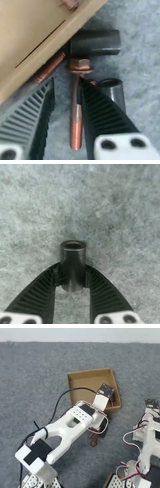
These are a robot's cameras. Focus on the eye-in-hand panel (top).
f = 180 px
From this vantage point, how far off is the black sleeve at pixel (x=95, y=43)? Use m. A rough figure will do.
~0.12 metres
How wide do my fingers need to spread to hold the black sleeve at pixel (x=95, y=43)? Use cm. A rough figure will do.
~2 centimetres
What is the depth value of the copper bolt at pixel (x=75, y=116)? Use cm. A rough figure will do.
~14 centimetres
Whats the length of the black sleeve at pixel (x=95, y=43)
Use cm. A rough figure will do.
~4 centimetres
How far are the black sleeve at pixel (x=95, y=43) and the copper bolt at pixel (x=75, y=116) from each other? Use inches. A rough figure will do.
~2 inches
